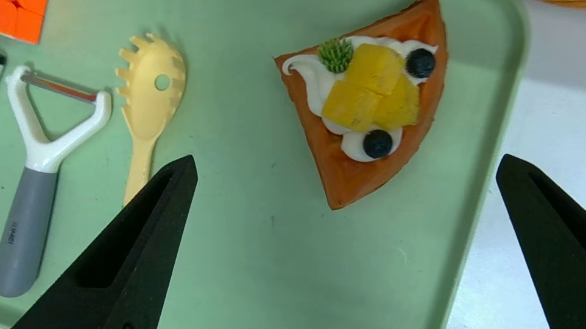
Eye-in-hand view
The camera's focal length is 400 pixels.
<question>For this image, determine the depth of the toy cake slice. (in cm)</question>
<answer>16.8 centimeters</answer>
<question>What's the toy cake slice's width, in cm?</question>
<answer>7.0 centimeters</answer>
